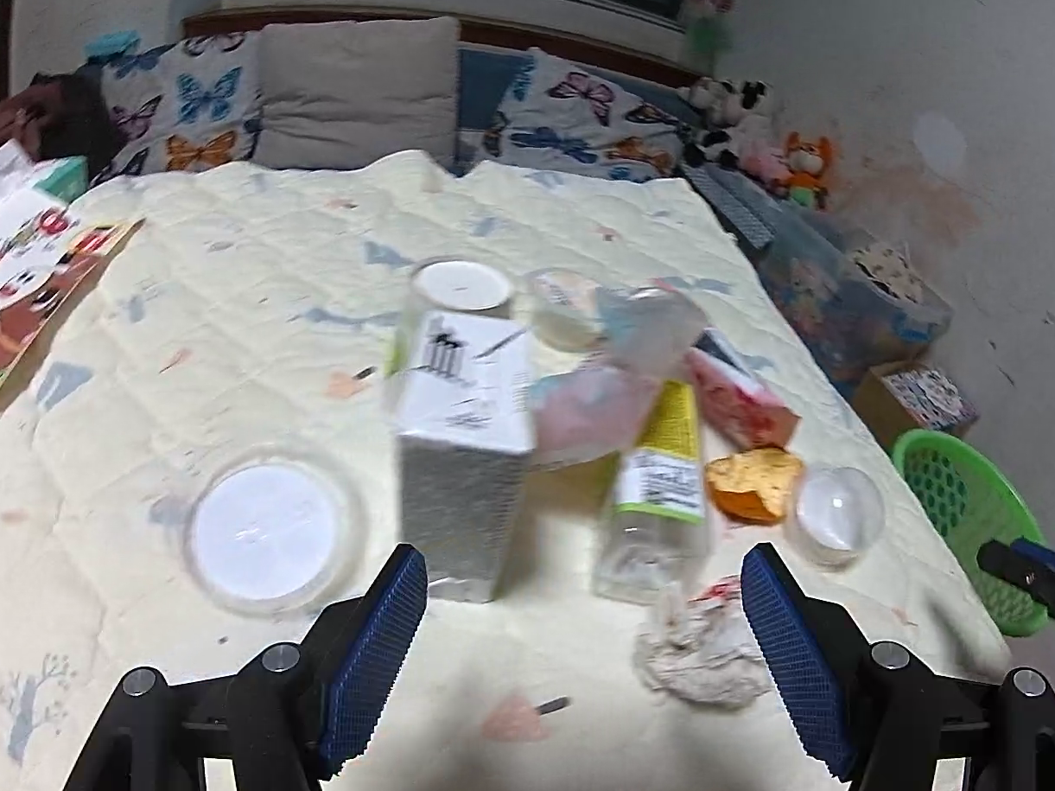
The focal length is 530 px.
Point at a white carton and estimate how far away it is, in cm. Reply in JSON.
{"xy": [466, 441], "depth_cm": 15.0}
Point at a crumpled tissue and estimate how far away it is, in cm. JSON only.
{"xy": [695, 648], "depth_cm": 19.6}
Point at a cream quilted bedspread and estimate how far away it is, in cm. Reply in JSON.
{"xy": [254, 311], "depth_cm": 31.9}
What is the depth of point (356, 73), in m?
1.15
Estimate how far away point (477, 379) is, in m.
0.17
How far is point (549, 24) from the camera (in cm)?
180.7
